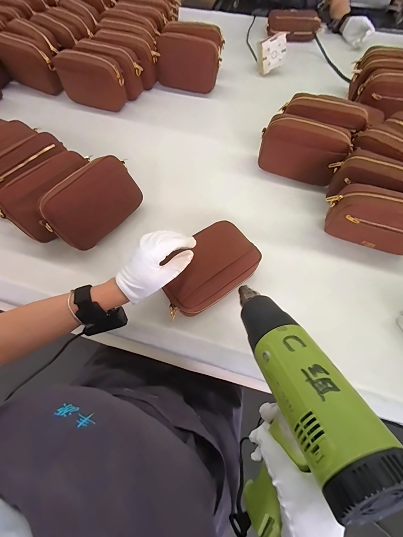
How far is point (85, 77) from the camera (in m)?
0.70
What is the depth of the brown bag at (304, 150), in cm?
59.8
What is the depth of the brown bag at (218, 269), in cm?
46.3
